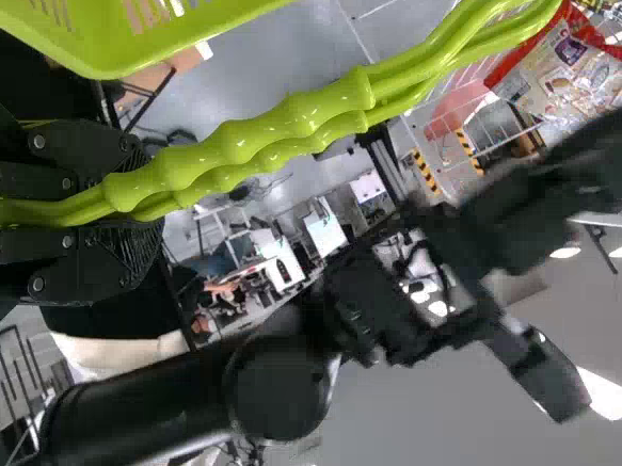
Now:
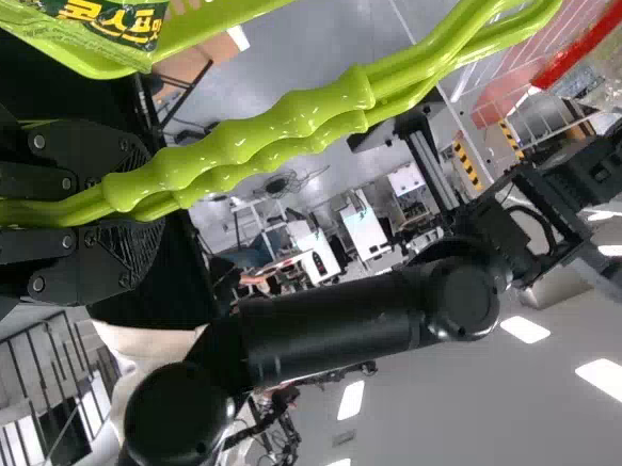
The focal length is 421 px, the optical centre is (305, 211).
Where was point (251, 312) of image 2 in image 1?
moved
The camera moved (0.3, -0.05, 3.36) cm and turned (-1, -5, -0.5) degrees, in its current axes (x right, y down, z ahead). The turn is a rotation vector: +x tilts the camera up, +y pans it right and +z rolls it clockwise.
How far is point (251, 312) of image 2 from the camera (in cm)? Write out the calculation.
Match in image 1: it moved, so can't triangulate
Depth by eye ≈ 37.1 cm
